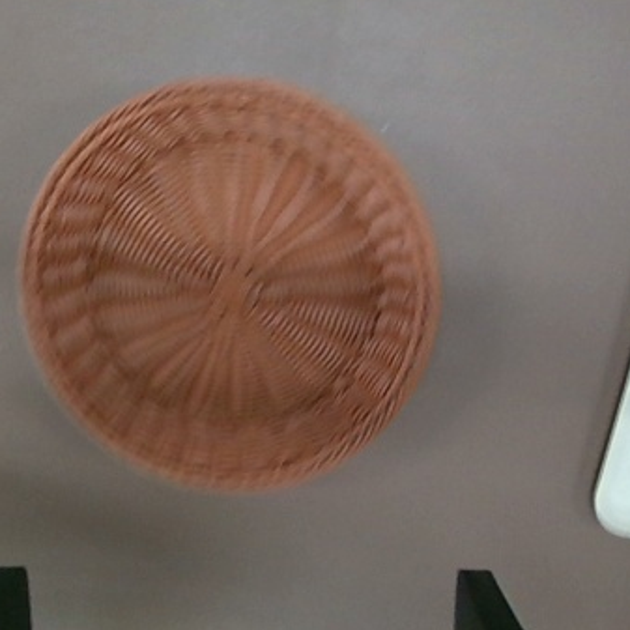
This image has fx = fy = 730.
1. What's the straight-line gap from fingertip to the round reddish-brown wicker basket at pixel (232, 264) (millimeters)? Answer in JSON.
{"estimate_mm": 399}
